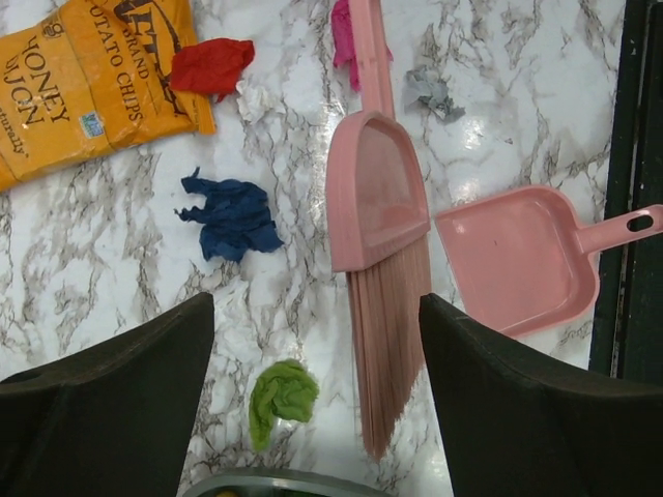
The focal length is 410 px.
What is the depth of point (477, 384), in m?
0.090
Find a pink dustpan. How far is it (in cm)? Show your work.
Location: (521, 253)
Edge pixels: (540, 186), (579, 315)
Span in pixels = √((579 - 540)² + (315 - 186)²) = 135 px
Real span ≈ 13.1 cm
Depth = focal length · real span / span in pixels = 410 · 13.1 / 135 = 39.8 cm
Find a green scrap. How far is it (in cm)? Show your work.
Location: (284, 393)
Edge pixels: (249, 418), (312, 379)
Span in pixels = √((312 - 249)² + (418 - 379)²) = 74 px
Real span ≈ 6.9 cm
Depth = focal length · real span / span in pixels = 410 · 6.9 / 74 = 38.2 cm
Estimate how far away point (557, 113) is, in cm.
42.9
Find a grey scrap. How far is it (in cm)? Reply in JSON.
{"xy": [427, 88], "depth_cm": 43.0}
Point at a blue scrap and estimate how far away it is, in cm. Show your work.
Location: (235, 216)
Edge pixels: (214, 181), (240, 259)
Span in pixels = √((240 - 214)² + (259 - 181)²) = 82 px
Real span ≈ 8.5 cm
Depth = focal length · real span / span in pixels = 410 · 8.5 / 82 = 42.5 cm
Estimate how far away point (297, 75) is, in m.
0.433
